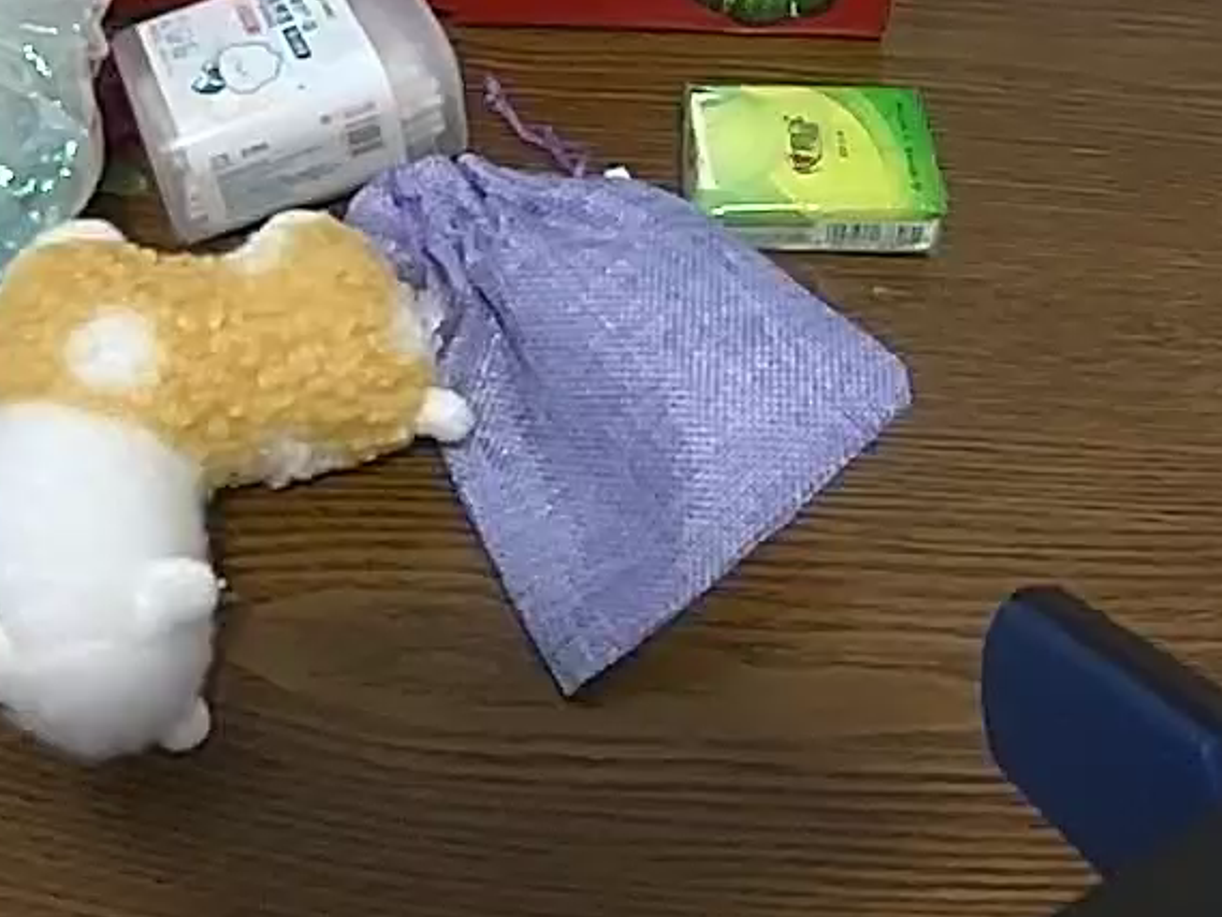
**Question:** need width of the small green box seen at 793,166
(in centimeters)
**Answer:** 6.7

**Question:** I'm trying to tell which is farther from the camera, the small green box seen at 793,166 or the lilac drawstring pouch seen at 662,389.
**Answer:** small green box

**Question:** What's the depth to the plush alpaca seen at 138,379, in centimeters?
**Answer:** 32.7

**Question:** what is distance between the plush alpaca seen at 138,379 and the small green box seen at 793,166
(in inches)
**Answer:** 7.1

